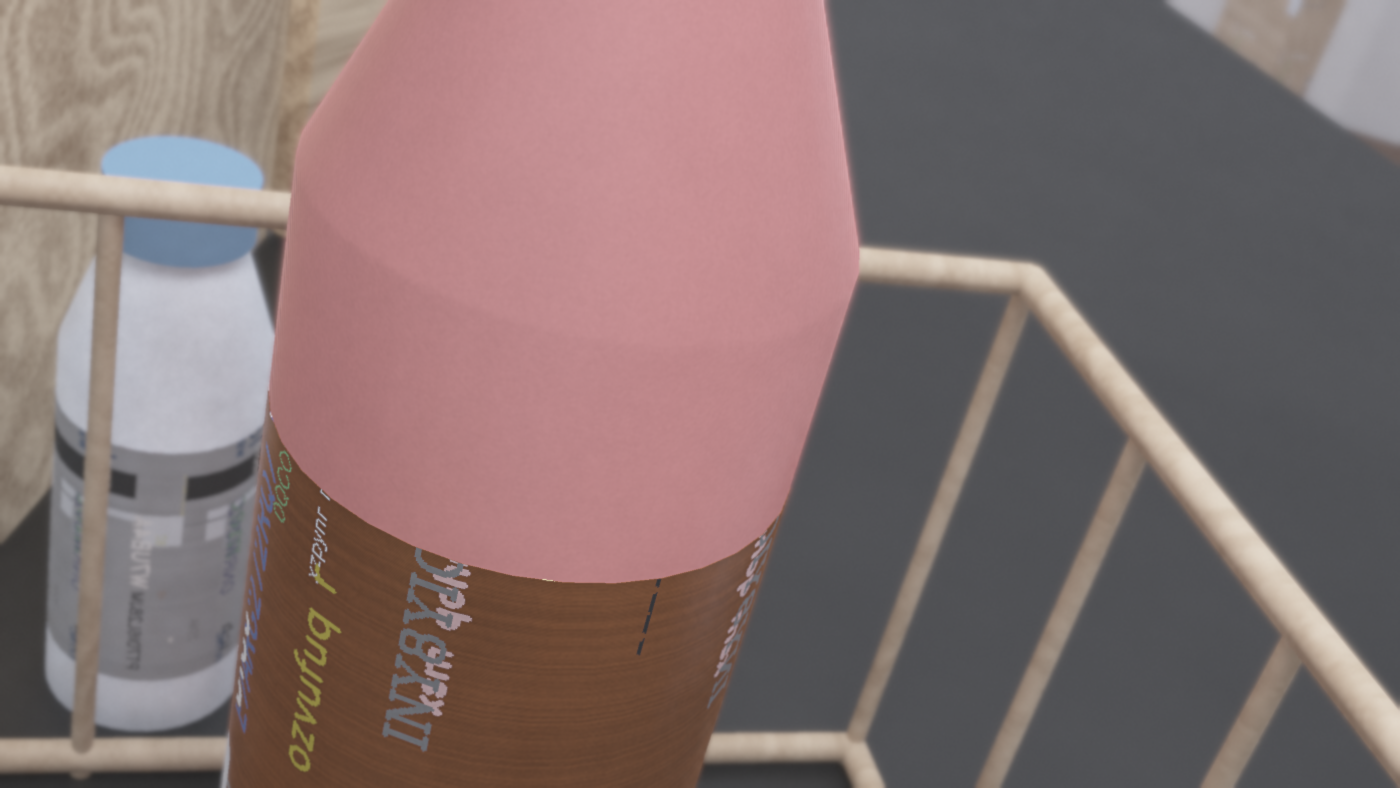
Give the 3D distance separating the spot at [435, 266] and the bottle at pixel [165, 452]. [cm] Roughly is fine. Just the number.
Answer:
16
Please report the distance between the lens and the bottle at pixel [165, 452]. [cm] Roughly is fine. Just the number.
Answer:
33
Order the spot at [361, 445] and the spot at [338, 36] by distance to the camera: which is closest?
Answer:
spot at [361, 445]
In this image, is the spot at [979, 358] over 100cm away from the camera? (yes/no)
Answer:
No
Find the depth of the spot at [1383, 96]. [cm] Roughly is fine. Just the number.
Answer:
300
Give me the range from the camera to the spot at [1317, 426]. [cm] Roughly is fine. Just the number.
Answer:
64
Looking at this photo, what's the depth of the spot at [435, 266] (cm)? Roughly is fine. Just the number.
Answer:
19
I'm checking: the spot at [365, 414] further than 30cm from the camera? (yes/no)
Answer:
No
